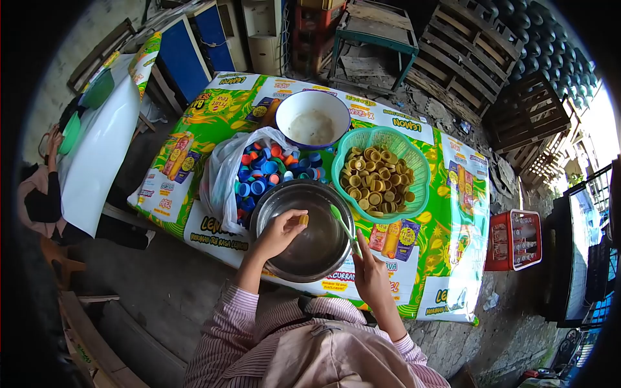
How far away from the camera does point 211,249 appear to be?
1.533ft

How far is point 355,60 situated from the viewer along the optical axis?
1769 mm

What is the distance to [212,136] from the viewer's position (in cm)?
56.5

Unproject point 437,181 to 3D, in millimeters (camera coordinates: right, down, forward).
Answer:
(376, -72, 568)

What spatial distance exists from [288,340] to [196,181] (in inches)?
20.41

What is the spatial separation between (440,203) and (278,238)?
1.636 ft

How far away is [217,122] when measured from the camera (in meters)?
0.58

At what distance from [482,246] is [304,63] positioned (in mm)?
1935

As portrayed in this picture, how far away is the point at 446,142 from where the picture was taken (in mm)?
619

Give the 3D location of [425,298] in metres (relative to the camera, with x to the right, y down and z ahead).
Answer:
(0.294, 0.268, 0.465)

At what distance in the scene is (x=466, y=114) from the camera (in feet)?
5.18

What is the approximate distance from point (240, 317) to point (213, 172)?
34.2 centimetres

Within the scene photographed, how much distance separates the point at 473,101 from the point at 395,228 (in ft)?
6.87

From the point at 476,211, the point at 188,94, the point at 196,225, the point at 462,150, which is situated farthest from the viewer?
the point at 188,94

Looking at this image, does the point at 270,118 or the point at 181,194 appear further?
the point at 270,118

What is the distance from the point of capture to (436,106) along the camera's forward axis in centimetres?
165.4

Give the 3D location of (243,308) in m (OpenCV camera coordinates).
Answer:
(-0.138, 0.184, 0.298)

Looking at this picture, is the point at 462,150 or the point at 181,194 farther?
the point at 462,150

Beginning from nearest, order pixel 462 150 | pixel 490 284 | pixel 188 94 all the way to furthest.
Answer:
pixel 462 150, pixel 188 94, pixel 490 284

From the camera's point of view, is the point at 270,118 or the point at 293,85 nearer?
the point at 270,118

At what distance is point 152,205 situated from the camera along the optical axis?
0.48 metres

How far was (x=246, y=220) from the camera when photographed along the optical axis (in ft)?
1.41

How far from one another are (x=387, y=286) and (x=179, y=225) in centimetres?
55.8
